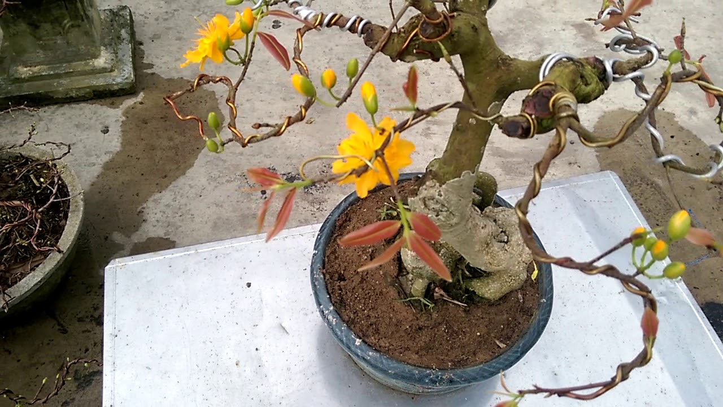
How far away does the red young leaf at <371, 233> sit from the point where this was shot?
17.6 in.
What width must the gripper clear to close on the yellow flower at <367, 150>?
1.8 in.
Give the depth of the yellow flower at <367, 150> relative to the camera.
17.4 in.
